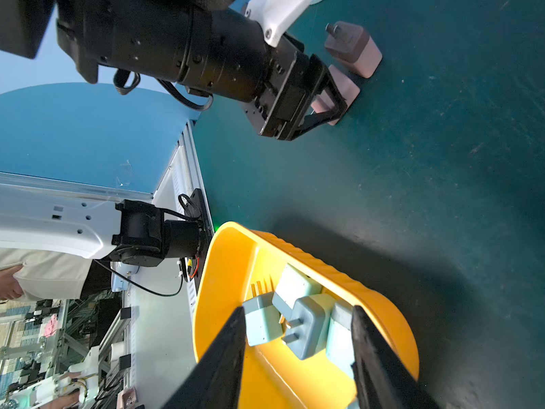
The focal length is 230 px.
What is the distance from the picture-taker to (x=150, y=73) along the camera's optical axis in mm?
144

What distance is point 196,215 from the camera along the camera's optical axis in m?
0.475

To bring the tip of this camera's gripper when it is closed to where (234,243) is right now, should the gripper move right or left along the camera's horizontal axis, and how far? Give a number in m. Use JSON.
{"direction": "left", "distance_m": 0.057}

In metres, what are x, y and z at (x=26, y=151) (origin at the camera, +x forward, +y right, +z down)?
(0.550, -0.539, -0.109)

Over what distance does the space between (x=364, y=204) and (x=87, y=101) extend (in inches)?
23.35

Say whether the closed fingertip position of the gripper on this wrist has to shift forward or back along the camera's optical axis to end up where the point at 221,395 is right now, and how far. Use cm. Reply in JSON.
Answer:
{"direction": "back", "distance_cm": 2.2}

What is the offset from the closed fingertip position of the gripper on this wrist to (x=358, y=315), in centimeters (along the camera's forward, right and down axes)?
(0.1, 2.8, -0.2)

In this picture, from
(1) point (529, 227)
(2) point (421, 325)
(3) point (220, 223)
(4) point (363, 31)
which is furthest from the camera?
(3) point (220, 223)

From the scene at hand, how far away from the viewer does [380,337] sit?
0.078 meters

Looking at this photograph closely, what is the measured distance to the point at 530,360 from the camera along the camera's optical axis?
126mm

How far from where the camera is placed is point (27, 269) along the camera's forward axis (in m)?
1.061

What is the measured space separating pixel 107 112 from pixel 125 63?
0.505 m

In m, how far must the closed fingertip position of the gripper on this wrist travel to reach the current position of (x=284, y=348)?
0.200

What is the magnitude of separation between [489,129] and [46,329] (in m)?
2.955

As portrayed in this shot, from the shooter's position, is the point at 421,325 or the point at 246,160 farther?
the point at 246,160

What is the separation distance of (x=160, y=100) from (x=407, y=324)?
0.605m

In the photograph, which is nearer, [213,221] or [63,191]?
[213,221]

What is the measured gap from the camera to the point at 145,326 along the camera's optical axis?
629mm

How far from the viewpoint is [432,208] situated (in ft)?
0.562

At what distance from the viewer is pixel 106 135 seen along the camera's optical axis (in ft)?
1.884

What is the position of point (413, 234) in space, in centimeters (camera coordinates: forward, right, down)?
(18.0, 11.6, 2.3)

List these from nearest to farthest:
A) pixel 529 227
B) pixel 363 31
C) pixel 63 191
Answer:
pixel 529 227 → pixel 363 31 → pixel 63 191

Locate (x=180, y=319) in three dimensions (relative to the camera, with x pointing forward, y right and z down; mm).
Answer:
(487, -182, 214)

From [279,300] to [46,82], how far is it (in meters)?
0.574

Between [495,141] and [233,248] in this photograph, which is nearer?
[495,141]

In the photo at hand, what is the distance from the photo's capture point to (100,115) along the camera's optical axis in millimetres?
536
